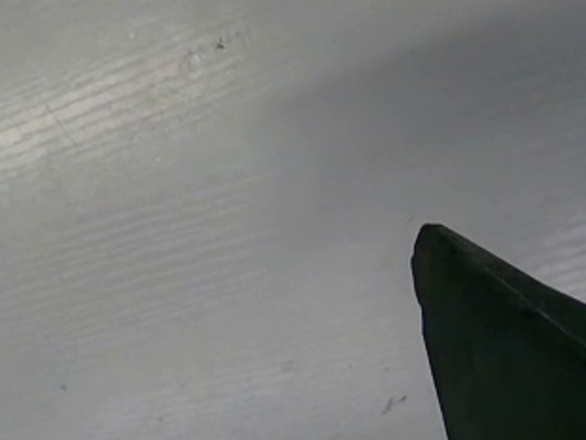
I'd like the distance from the camera to the spot at (520, 365). A rough figure will do. Use a full sentence.
Answer:
The camera sees the spot at (520, 365) at a depth of 0.10 metres.
Estimate the distance between the camera and the spot at (422, 214). A rough figure will do. Use a full sentence.
Answer:
Looking through the camera, the spot at (422, 214) is about 0.28 metres away.
Which of the spot at (203, 8) or the spot at (135, 397) is the shorter distance from the camera? Use a full sentence.
Answer:
When the spot at (203, 8) and the spot at (135, 397) are compared by distance to the camera, the closer is the spot at (203, 8).
For this image, determine the depth of the spot at (86, 382). A rough figure will do. Use a full sentence.
Answer:
The spot at (86, 382) appears at a camera distance of 0.32 metres.
Report the depth value at the spot at (307, 272). A rough figure will do. Use a full sentence.
Answer:
The distance between the lens and the spot at (307, 272) is 0.29 metres.
What is the depth value of the spot at (256, 89)? A rough figure will do. Use a full sentence.
Answer:
The image puts the spot at (256, 89) at a depth of 0.28 metres.
Compute the norm of the vector from the spot at (307, 272) to the spot at (86, 382). A rough figure will do. Use a full sentence.
Answer:
The estimated distance from the spot at (86, 382) to the spot at (307, 272) is 0.11 metres.
